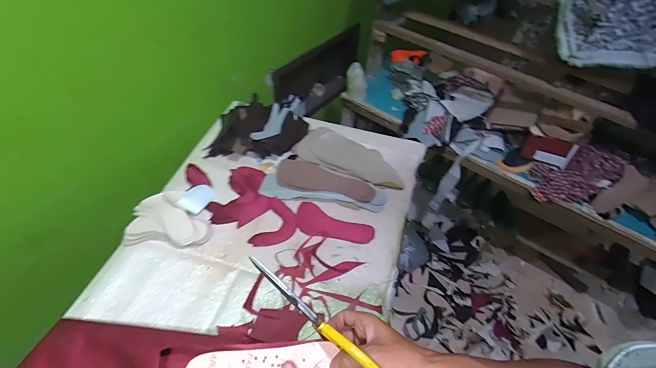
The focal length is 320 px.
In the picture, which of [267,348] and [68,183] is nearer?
[267,348]

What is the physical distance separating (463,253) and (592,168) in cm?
72.5

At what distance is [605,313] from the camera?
55.11 inches

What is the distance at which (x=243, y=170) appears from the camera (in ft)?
2.87

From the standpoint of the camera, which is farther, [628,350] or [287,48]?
[287,48]

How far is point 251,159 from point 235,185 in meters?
0.10

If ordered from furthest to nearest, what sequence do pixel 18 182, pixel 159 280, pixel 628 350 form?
pixel 18 182, pixel 159 280, pixel 628 350

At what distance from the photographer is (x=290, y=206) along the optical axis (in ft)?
2.63

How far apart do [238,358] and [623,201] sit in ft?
3.83

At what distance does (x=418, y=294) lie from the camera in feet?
4.74

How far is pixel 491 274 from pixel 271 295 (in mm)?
1247

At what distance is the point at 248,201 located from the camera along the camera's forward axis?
2.645 feet

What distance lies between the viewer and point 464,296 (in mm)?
1442

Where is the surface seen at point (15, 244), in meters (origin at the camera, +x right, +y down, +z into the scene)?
(-1.255, 0.244, 1.298)

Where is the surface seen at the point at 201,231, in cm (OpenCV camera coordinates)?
(-28.5, 10.7, 73.1)

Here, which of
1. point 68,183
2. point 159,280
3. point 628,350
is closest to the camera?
point 628,350

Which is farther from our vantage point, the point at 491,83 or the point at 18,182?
the point at 18,182

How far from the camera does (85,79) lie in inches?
55.17

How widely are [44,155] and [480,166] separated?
1.75m

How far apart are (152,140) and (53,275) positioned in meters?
0.71

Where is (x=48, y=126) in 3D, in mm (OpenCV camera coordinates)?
(-1176, -243, 1359)

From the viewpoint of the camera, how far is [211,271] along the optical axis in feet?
2.28

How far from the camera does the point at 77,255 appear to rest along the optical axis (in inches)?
57.72
